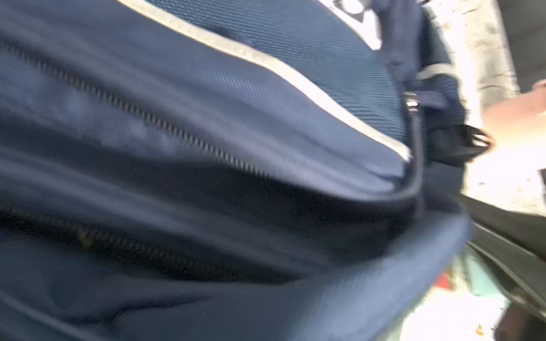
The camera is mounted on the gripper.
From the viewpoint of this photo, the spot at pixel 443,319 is 40.7 cm away.
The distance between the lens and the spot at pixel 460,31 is 56.8 cm.
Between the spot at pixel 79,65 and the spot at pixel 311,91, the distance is 8.2 cm.
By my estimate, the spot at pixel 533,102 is 50.1 cm from the camera.
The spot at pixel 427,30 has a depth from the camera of 29.2 cm.
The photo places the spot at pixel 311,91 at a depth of 15.3 cm.
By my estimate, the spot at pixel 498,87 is 60.3 cm from the camera.
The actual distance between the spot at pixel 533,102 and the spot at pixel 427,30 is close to 28.5 cm.
